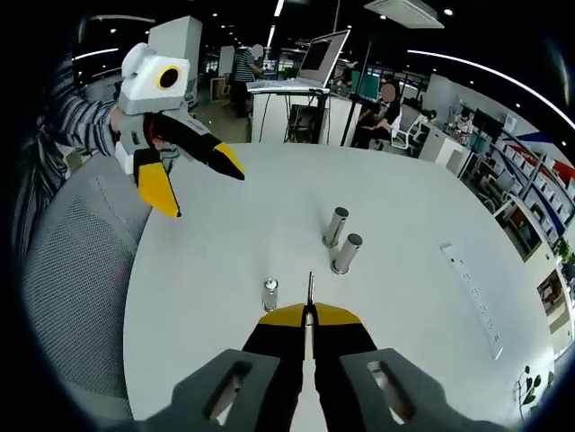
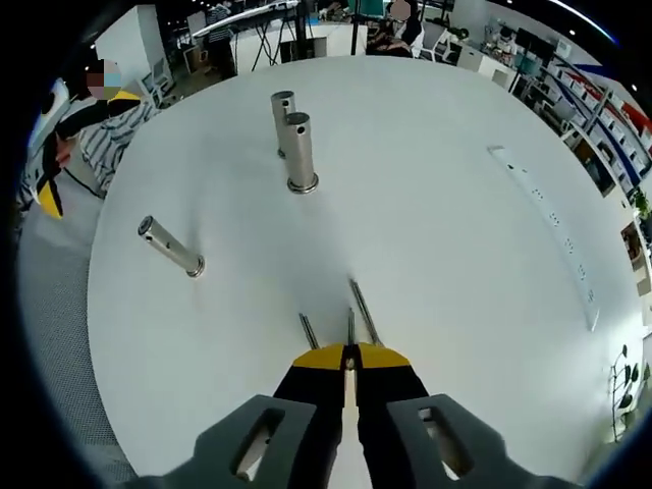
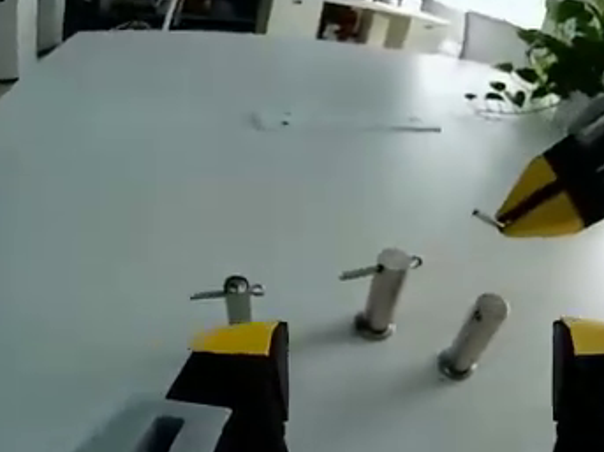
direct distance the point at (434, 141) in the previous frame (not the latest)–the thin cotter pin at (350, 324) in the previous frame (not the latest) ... 22.9 cm.
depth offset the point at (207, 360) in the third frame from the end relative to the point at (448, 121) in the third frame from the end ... -301.3 cm.
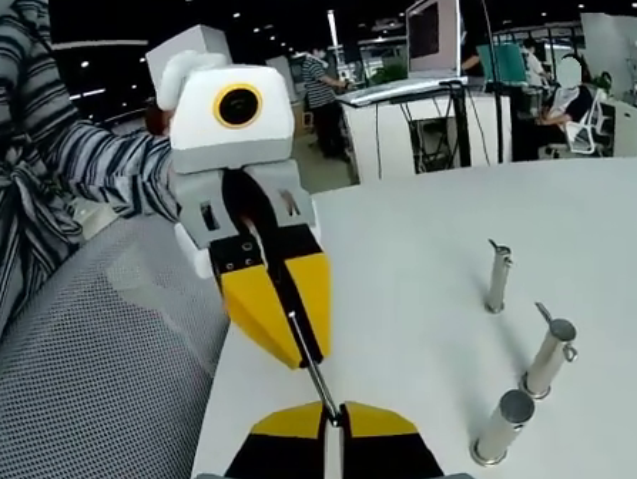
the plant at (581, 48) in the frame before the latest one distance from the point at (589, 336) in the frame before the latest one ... 80.3 cm.
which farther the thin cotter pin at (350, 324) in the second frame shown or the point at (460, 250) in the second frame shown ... The point at (460, 250) in the second frame shown.
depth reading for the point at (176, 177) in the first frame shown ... 35.9 cm.
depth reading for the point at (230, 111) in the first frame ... 328.5 cm.
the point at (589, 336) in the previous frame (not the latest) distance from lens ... 7.8 cm.
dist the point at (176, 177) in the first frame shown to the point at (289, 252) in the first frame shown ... 31.4 cm.
